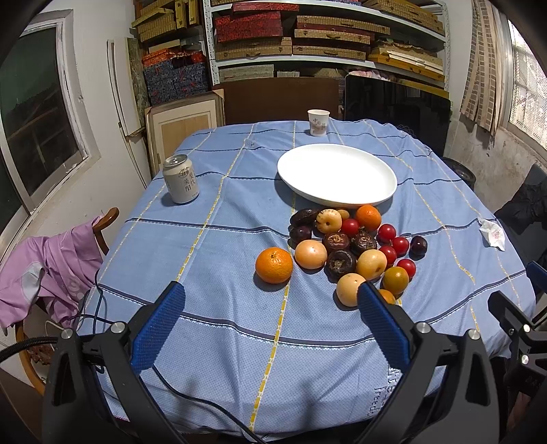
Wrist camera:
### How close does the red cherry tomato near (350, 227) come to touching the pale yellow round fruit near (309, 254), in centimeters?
5 centimeters.

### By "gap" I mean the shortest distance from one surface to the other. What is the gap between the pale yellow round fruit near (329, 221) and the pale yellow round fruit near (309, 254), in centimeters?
4 centimeters.

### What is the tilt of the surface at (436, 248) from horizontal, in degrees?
0 deg.

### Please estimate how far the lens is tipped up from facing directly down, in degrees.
47 deg.

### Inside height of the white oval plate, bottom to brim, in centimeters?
3 centimeters.

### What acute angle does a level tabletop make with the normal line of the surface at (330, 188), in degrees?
88 deg.

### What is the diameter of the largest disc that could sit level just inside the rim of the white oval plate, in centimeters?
25 centimeters.

